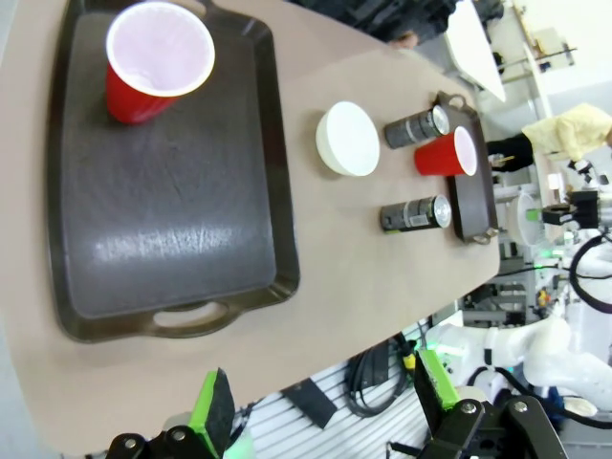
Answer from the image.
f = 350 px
### Give the depth of pixel (82, 90) relative to the camera.
A) 11.9 in
B) 6.9 in
A

### Give the depth of pixel (556, 382) relative to the camera.
A) 24.3 in
B) 12.3 in
A

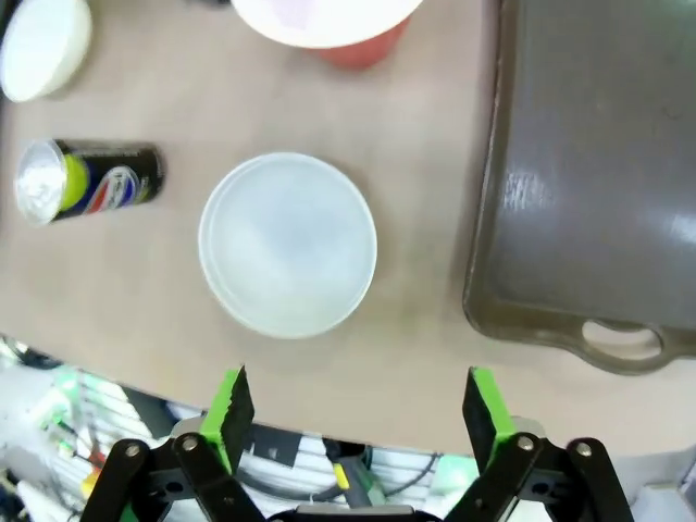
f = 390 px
### Give the depth of pixel (365, 45) relative to the camera.
A) 12.6 in
B) 7.2 in
C) 4.1 in
B

### Give the depth of pixel (534, 401) relative to the camera.
A) 11.5 in
B) 5.4 in
A

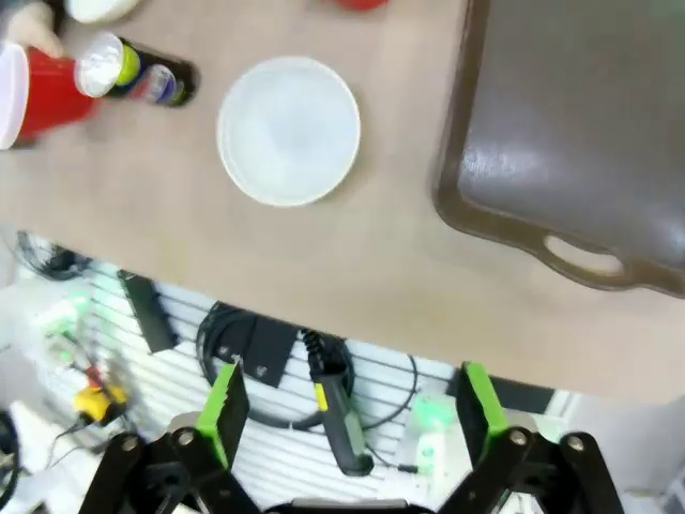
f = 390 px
### Give the depth of pixel (365, 367) relative to the camera.
A) 14.7 in
B) 20.6 in
B

### Give the depth of pixel (408, 240) relative to the camera.
A) 12.7 in
B) 6.6 in
A

